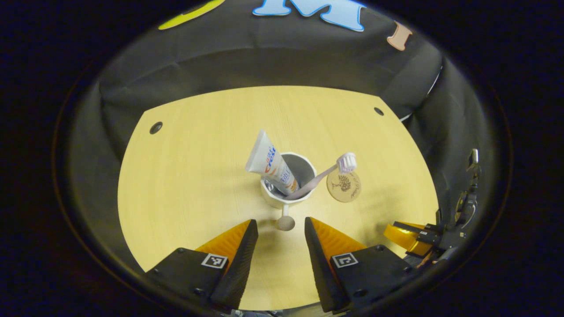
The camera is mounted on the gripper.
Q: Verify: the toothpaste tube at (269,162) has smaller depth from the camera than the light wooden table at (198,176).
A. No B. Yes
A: B
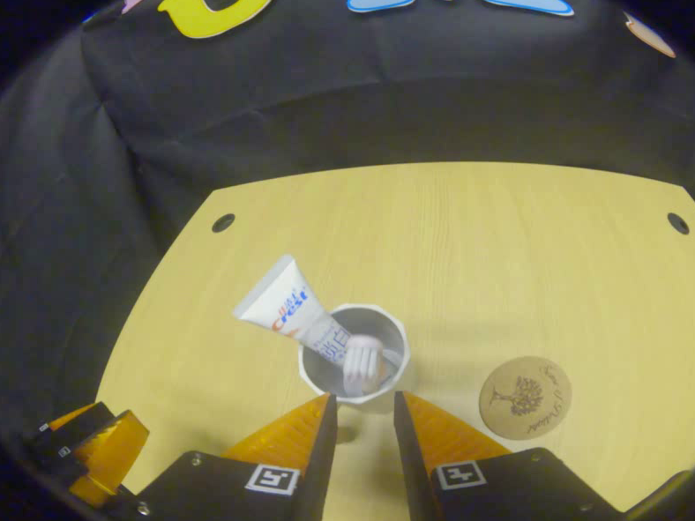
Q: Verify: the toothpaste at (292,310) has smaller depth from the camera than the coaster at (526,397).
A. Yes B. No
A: A
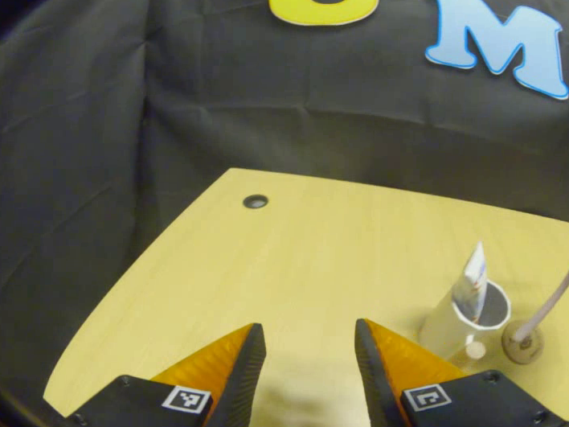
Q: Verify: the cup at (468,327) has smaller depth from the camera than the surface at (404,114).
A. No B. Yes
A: B
